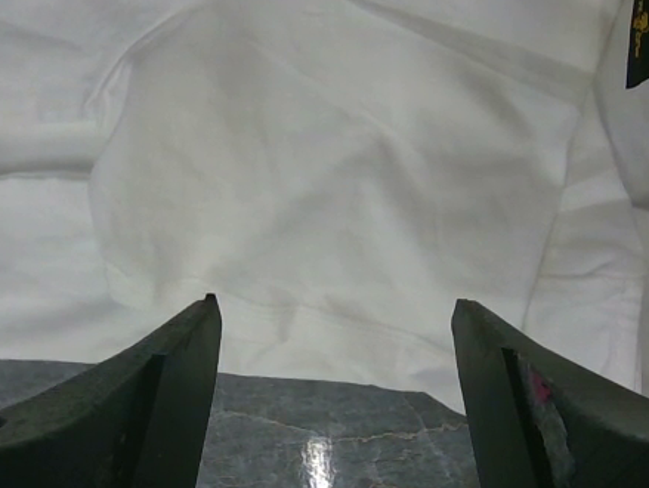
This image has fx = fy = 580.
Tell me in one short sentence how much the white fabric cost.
I can't tell the fabric's price from the photo.
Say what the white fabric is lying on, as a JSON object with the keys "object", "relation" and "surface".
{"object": "white fabric", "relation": "on", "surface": "dark grey marbled surface"}
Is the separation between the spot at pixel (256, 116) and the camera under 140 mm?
no
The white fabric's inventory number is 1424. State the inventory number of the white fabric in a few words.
Inventory number 1424
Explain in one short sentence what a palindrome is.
A palindrome is a word or phrase that reads the same forwards and backwards.
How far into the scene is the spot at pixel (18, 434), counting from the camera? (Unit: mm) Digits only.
69
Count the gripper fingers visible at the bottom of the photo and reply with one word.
Two
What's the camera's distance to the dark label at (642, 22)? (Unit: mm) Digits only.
189
